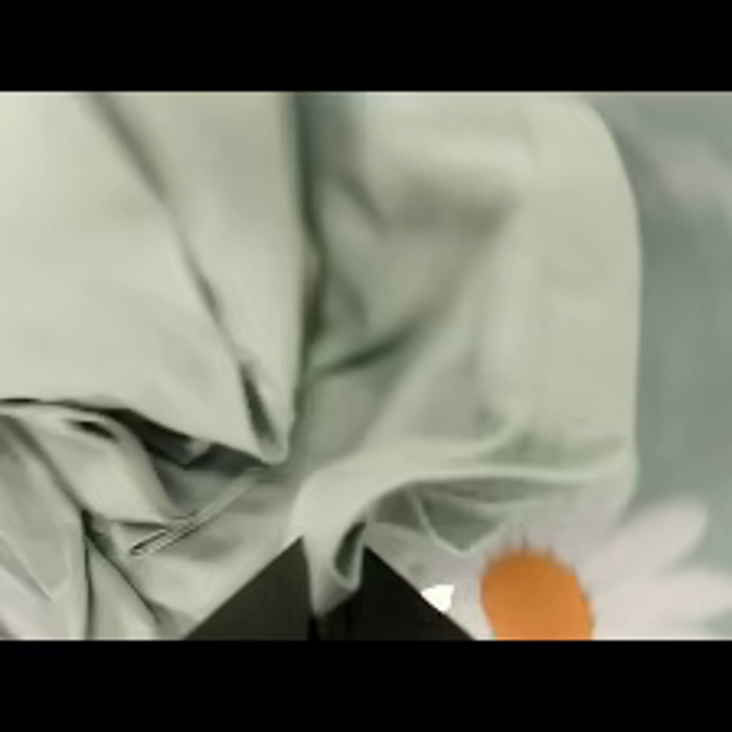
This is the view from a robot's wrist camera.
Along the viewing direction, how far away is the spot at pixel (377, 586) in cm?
15.6 cm

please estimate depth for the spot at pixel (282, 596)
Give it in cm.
14.9 cm

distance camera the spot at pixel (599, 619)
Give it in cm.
22.6 cm

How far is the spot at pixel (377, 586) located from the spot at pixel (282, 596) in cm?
2.1 cm

